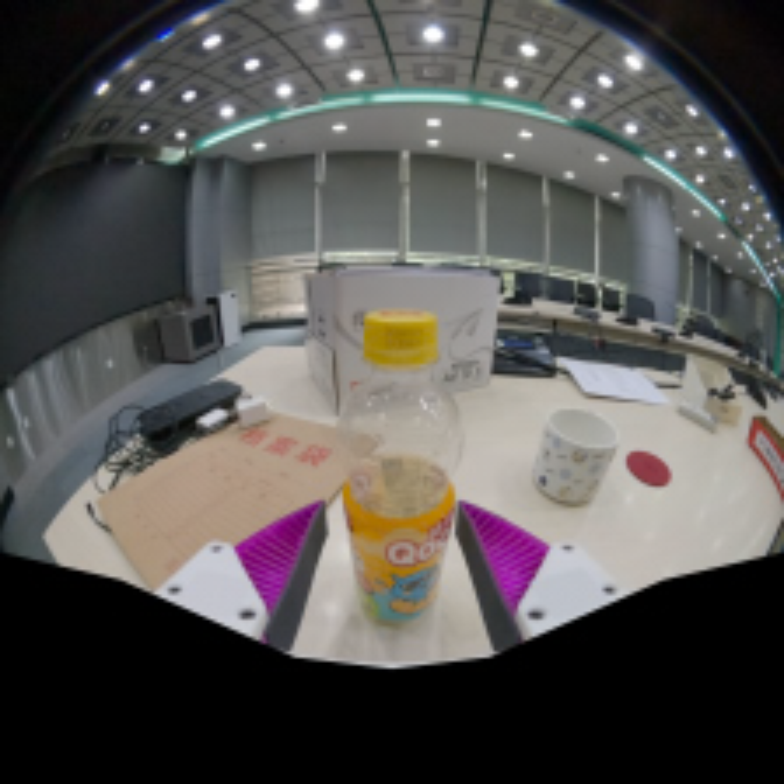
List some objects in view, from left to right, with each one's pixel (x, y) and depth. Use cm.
- black power strip: [180, 414]; 39.7 cm
- white power adapter: [215, 418]; 41.9 cm
- brown paper envelope: [232, 484]; 31.7 cm
- white power adapter: [250, 411]; 43.5 cm
- plastic juice bottle: [400, 432]; 12.0 cm
- white cardboard box: [463, 302]; 49.7 cm
- black computer monitor: [530, 285]; 469.1 cm
- black computer monitor: [558, 288]; 479.3 cm
- white patterned mug: [575, 453]; 26.4 cm
- black computer monitor: [586, 292]; 493.4 cm
- white paper sheet: [596, 379]; 61.6 cm
- black computer monitor: [638, 306]; 268.1 cm

